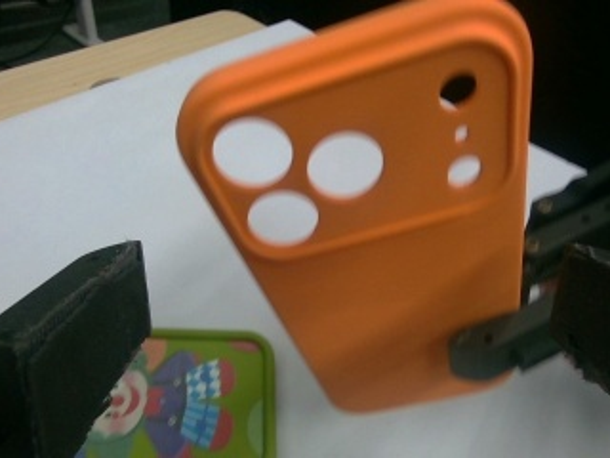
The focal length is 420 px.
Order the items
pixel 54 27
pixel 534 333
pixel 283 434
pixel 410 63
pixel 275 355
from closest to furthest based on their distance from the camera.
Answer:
1. pixel 410 63
2. pixel 534 333
3. pixel 283 434
4. pixel 275 355
5. pixel 54 27

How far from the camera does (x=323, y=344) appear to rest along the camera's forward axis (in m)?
0.132

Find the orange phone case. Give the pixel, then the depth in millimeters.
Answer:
[386,220], 107 millimeters

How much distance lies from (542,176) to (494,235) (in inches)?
13.22

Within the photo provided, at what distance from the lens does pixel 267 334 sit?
23.9 centimetres

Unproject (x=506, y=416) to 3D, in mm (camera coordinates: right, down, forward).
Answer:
(115, 108, 233)

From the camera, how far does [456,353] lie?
134mm

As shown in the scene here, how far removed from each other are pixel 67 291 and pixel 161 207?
229 millimetres

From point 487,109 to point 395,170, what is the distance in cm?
2.4

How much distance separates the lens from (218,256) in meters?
0.268

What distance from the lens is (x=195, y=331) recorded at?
0.218m

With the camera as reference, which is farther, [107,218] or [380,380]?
[107,218]

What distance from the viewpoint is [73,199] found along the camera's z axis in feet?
0.904

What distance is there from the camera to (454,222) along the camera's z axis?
10.7 centimetres

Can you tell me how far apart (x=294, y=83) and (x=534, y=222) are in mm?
130

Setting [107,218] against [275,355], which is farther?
[107,218]

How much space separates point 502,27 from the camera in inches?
3.25

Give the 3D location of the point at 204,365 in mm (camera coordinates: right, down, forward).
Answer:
(-50, 69, 209)
